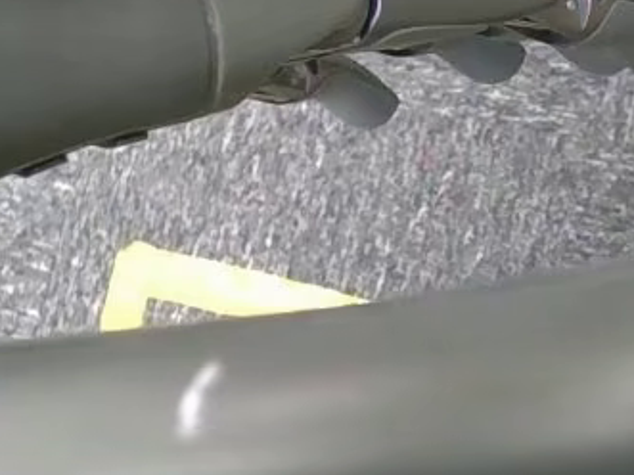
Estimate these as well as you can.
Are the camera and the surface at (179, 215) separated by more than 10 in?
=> Yes
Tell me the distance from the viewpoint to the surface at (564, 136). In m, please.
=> 0.638 m
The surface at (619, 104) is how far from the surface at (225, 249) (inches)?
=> 14.1 in
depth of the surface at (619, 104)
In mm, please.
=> 622 mm
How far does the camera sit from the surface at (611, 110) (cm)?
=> 62.4 cm
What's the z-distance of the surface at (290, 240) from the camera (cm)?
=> 72.6 cm
